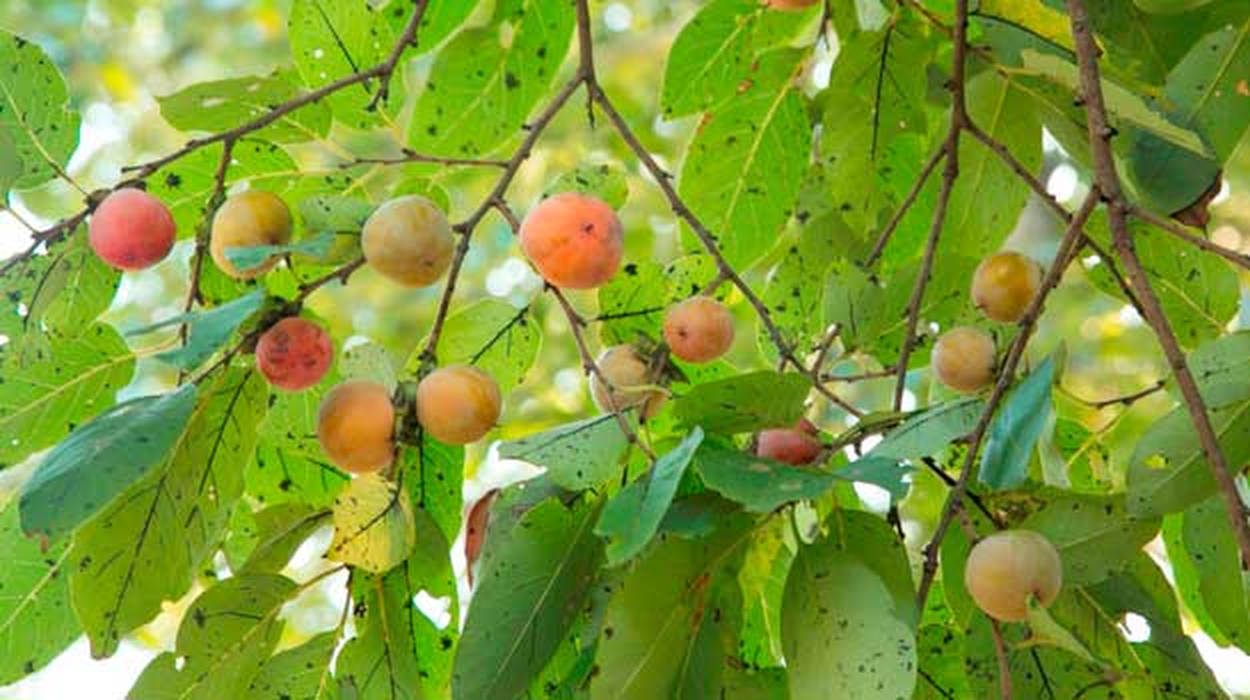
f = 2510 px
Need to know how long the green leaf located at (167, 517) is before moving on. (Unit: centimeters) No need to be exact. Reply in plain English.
It's 10 cm long.
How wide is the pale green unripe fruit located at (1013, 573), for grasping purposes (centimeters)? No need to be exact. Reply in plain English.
Close to 3 cm.
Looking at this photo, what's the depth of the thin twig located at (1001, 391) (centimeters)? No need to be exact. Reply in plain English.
Estimated at 80 cm.
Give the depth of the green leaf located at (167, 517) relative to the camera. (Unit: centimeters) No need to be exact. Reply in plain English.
Estimated at 83 cm.
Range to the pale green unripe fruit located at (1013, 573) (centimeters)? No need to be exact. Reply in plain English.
76 cm or so.
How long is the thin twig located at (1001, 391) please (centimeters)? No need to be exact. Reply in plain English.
Maybe 15 cm.
